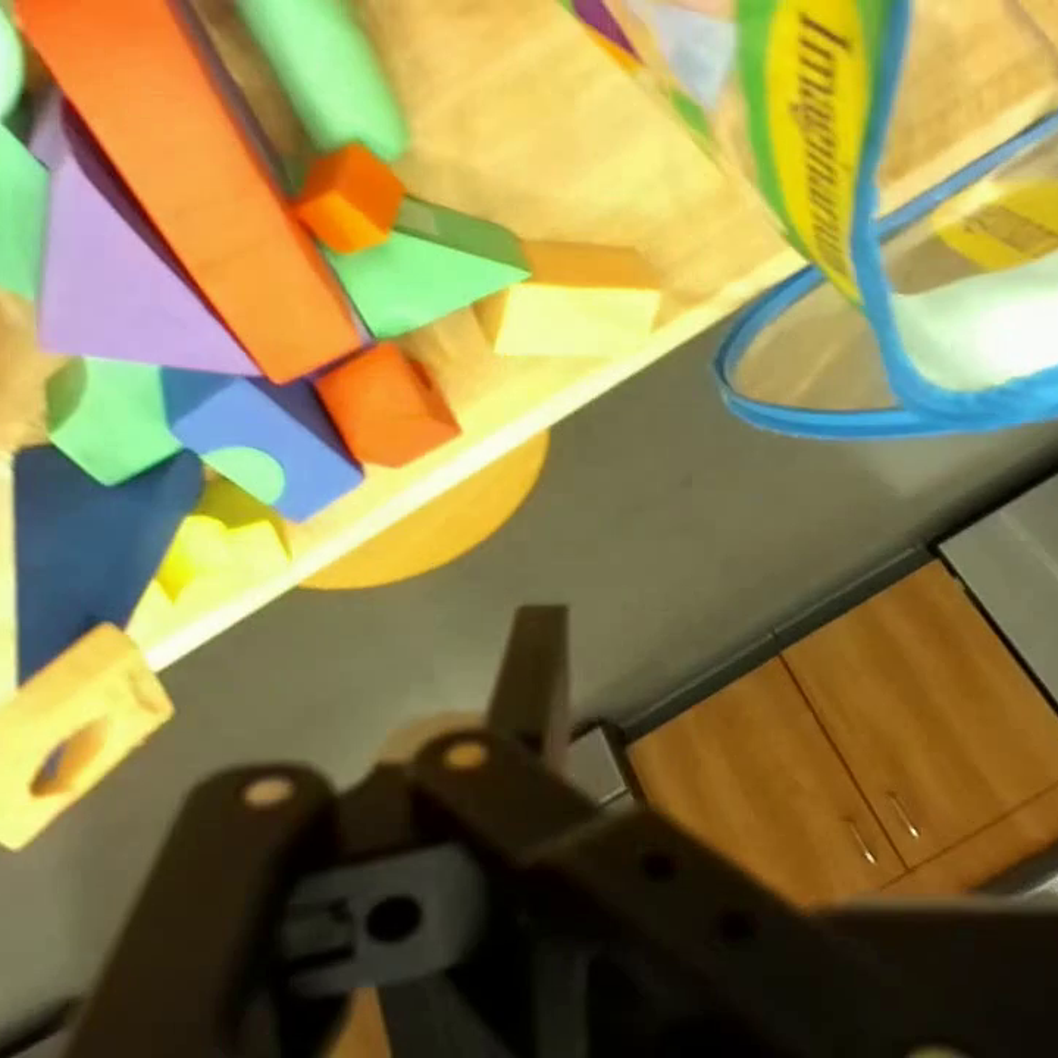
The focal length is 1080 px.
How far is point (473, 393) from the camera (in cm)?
53.6
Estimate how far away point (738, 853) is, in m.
2.393
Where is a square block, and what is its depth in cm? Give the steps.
Location: (351, 188)
Endpoints: (318, 240), (381, 160)
Apparent size = sqrt((381 - 318)^2 + (240 - 160)^2) = 102 px
True size ≈ 3.7 cm
Distance = focal length * true size / apparent size = 1080 * 3.7 / 102 = 39.2 cm
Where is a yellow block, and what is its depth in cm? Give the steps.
Location: (581, 310)
Endpoints: (487, 299), (660, 299)
Apparent size = 660 - 487 = 173 px
True size ≈ 8.0 cm
Distance = focal length * true size / apparent size = 1080 * 8.0 / 173 = 49.9 cm
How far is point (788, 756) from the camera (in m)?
2.452
